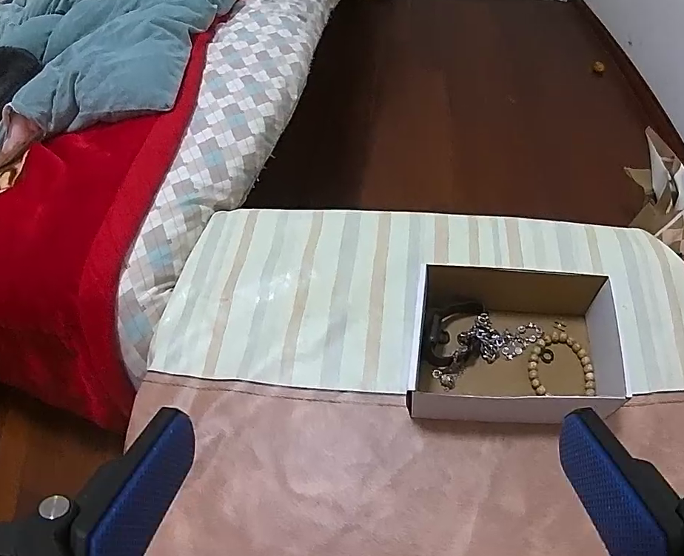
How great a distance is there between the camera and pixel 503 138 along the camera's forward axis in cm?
125.2

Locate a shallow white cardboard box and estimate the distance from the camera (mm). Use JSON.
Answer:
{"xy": [508, 411], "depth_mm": 343}

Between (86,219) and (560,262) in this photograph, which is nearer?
(560,262)

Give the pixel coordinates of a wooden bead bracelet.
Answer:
[564, 366]

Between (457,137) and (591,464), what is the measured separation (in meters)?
1.30

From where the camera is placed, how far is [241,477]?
37.4 cm

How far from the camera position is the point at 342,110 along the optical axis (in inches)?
55.21

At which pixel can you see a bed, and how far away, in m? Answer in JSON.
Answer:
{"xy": [78, 140], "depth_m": 0.641}

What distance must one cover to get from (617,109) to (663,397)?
4.435ft

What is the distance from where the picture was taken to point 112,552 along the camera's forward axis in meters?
0.07

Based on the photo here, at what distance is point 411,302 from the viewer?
1.499ft

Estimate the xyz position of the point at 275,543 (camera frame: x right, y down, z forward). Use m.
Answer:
(-0.060, 0.226, 0.337)

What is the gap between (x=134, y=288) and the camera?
1.568 ft

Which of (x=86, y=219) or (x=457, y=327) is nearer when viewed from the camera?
(x=457, y=327)

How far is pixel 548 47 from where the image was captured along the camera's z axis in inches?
61.86

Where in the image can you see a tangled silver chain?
(490, 346)

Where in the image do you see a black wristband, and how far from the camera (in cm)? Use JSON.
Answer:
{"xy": [438, 332], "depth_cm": 39.9}

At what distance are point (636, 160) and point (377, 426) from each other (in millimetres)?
1272

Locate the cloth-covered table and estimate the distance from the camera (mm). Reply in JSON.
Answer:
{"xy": [357, 518], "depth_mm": 344}

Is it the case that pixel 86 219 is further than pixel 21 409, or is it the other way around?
pixel 21 409

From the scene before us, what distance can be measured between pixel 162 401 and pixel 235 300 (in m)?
0.14

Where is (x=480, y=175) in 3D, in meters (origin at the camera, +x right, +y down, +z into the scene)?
(0.374, -0.279, 1.171)

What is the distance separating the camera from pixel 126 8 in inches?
30.77
